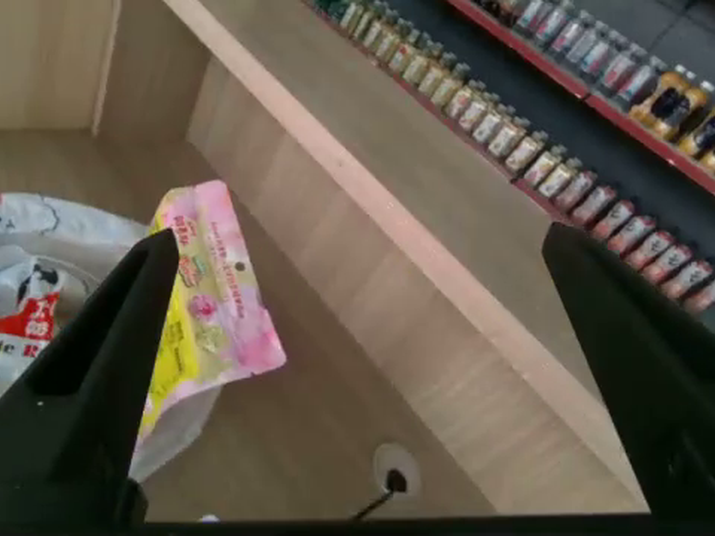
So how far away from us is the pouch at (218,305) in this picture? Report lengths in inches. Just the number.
12.6
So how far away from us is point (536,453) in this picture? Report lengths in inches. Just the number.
19.6
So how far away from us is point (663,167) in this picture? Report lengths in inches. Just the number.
73.3
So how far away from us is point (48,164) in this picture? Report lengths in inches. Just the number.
22.0
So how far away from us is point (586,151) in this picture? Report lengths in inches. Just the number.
79.7
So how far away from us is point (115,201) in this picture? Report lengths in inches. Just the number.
22.4
